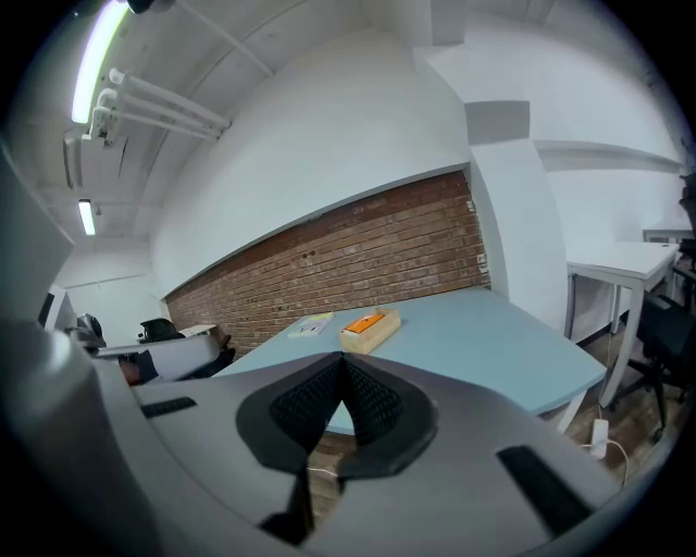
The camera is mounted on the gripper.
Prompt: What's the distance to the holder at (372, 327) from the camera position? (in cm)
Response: Its depth is about 54.9 cm.

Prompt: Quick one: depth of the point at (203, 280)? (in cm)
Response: The point at (203, 280) sits about 174.5 cm away.

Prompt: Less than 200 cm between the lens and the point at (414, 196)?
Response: yes

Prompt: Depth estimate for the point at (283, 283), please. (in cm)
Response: It's about 127.3 cm away.

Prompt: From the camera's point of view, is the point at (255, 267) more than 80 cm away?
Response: yes

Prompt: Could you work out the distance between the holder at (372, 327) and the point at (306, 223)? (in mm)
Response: Straight line: 885 mm.

